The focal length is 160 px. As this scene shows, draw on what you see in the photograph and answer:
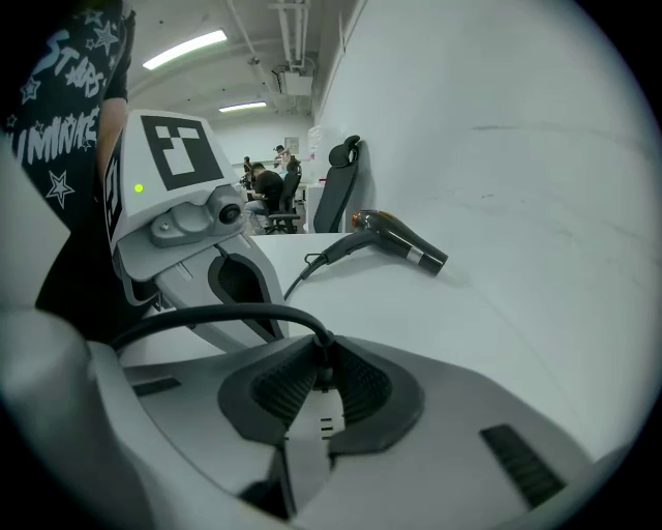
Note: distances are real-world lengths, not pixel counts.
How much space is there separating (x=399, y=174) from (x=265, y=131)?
4.803 metres

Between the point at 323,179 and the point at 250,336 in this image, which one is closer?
the point at 250,336

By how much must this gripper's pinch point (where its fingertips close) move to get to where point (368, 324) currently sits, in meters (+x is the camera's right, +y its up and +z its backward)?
(0.057, -0.026, -0.080)

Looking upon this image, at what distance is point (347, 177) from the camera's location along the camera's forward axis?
29.46 inches

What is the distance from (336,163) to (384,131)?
0.422m

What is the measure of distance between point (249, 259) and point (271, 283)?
0.026 metres

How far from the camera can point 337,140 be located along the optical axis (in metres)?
1.075

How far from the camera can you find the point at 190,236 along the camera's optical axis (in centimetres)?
6.8

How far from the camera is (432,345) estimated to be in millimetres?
154

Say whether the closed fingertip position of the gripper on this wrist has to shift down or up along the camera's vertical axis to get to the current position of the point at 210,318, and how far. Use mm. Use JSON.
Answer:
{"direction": "up", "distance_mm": 31}

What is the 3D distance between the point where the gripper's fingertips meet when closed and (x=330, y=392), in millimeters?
58

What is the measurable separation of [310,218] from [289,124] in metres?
4.015

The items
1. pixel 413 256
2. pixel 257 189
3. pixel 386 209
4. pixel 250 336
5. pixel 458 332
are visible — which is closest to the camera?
pixel 250 336

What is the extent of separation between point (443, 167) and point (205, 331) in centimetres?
48.3

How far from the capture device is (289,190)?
6.869ft

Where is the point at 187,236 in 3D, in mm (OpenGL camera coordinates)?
(-76, 14, -66)

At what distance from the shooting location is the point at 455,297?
0.735ft

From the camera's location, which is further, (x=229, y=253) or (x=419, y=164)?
(x=419, y=164)

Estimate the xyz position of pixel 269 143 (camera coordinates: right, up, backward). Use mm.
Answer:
(-1629, 3228, -3493)

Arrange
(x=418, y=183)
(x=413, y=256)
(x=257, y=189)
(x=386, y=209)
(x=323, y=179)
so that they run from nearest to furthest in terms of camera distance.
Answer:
(x=413, y=256) → (x=418, y=183) → (x=386, y=209) → (x=323, y=179) → (x=257, y=189)

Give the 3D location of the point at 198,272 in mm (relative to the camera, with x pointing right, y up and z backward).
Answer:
(-76, -6, -74)

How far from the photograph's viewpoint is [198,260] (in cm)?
7.6

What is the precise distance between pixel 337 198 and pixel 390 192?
0.337 m

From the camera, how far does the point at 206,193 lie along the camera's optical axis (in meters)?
0.069

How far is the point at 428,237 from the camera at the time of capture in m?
0.372

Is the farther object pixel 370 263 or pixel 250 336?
pixel 370 263

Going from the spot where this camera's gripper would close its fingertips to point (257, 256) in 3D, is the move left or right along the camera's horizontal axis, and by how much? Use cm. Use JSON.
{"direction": "left", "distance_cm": 5.1}
